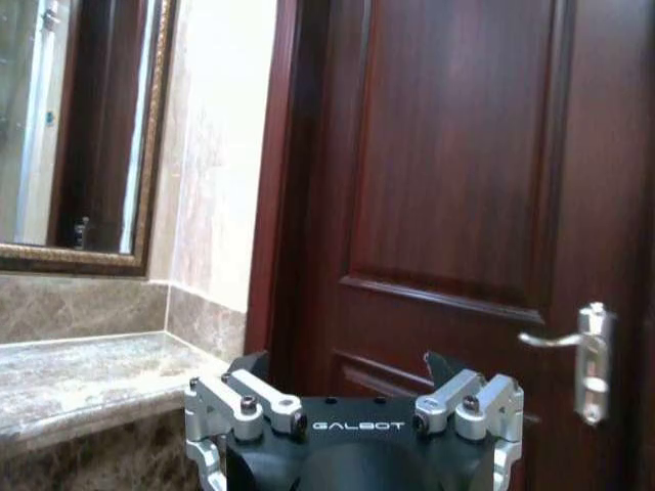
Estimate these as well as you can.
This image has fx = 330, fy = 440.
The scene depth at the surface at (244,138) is 948 mm.
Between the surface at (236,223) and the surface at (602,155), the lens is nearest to the surface at (602,155).
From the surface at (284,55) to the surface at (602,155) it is 694 mm.
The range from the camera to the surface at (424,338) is 721 mm.
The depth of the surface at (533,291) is 616 mm.
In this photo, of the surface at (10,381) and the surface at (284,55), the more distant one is the surface at (284,55).
